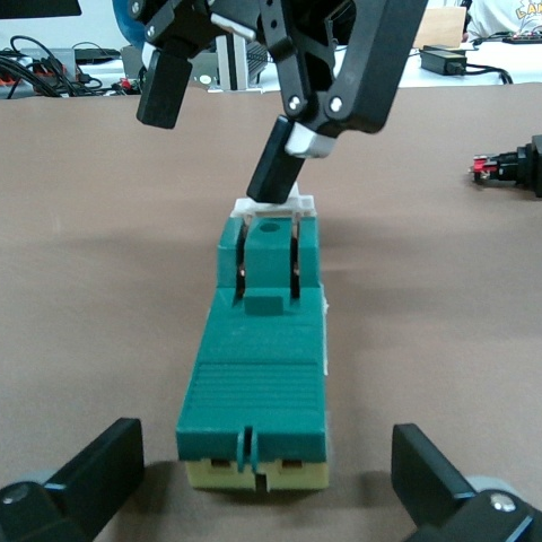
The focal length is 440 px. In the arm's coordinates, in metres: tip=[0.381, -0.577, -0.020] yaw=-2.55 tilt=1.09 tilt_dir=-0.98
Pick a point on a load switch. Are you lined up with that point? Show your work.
Load switch: pixel (259, 373)
Where the gripper would land if lowered straight down: (268, 441)
Gap right in the picture ≈ 0.001 m
Gap up in the picture ≈ -0.006 m, after correcting for the viewing angle (in raw pixels, the point is above the landing spot)
Picture right, in the arm's axes = (cos(yaw), sin(yaw)) = (cos(-2.55), sin(-2.55)) = (-0.830, -0.558)
Picture up, in the arm's axes = (-sin(yaw), cos(yaw)) = (0.558, -0.830)
Move = gap right × picture right + gap up × picture up = 0.001 × (-0.830, -0.558) + (-0.006) × (0.558, -0.830) = (-0.004, 0.004) m
Target = tip + move = (0.381, -0.577) + (-0.004, 0.004) = (0.377, -0.573) m
Length of the move = √((-0.004)² + 0.004²) = 0.006 m
Lined up (within 0.02 m)? 0.006 < 0.02, so yes
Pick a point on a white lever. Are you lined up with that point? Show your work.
White lever: pixel (273, 206)
Where the gripper would land if lowered straight down: (268, 441)
Gap right in the picture ≈ 0.003 m
Gap up in the picture ≈ 0.083 m
Picture right, in the arm's axes = (cos(yaw), sin(yaw)) = (cos(-2.55), sin(-2.55)) = (-0.830, -0.558)
Picture up, in the arm's axes = (-sin(yaw), cos(yaw)) = (0.558, -0.830)
Move = gap right × picture right + gap up × picture up = 0.003 × (-0.830, -0.558) + 0.083 × (0.558, -0.830) = (0.044, -0.071) m
Target = tip + move = (0.381, -0.577) + (0.044, -0.071) = (0.425, -0.648) m
Length of the move = √(0.044² + (-0.071)²) = 0.084 m
Lined up (within 0.02 m)? 0.084 ≥ 0.02, so no
